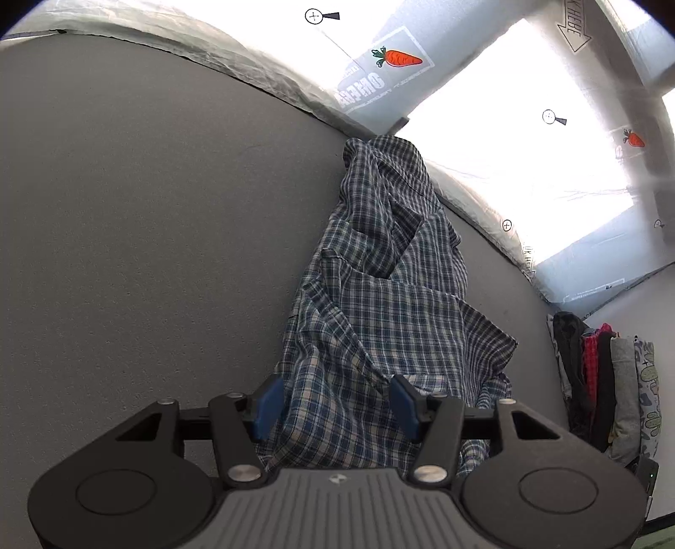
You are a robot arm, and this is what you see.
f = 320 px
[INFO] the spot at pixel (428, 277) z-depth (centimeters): 36
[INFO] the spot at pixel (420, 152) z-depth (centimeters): 50
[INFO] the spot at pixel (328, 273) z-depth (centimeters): 29
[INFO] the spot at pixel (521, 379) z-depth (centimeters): 51
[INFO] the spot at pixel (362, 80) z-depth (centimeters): 40
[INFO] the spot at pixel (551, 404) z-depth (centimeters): 56
